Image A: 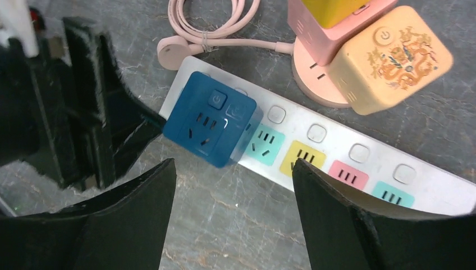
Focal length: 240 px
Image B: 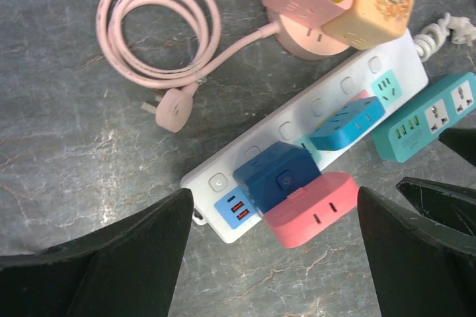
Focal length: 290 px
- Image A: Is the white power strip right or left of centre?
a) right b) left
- a) right
